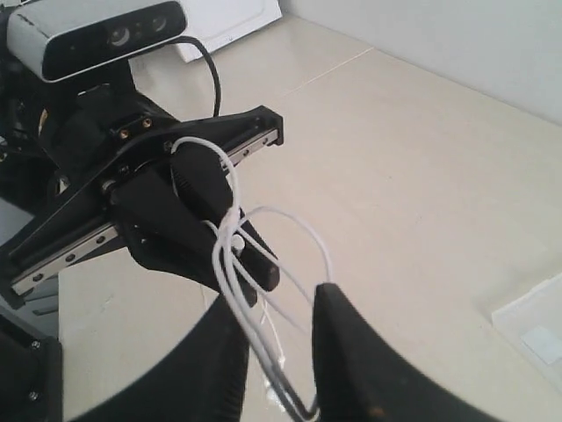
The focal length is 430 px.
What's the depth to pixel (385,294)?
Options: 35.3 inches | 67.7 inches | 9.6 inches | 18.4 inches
18.4 inches
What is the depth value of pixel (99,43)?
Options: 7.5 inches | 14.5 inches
7.5 inches
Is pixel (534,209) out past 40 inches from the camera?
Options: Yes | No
No
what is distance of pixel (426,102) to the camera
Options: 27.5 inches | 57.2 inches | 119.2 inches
27.5 inches
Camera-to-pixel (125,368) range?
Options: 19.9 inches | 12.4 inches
19.9 inches
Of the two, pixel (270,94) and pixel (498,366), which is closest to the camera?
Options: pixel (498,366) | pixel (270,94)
pixel (498,366)
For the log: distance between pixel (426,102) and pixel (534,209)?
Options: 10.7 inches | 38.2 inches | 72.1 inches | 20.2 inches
10.7 inches
